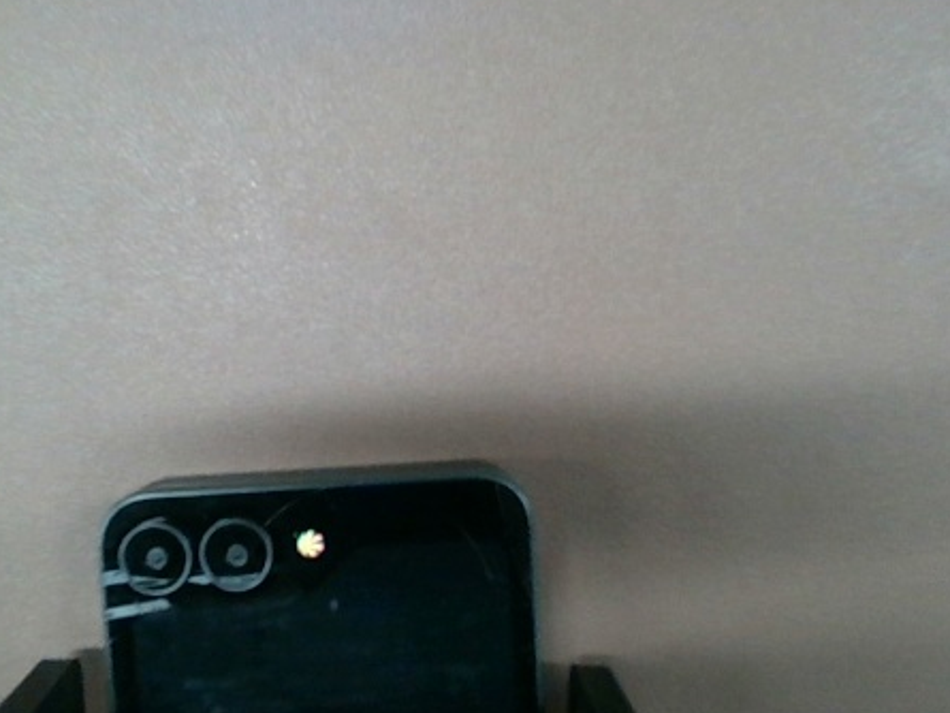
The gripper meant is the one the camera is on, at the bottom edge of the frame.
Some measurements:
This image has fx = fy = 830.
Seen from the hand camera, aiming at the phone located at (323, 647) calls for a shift up.
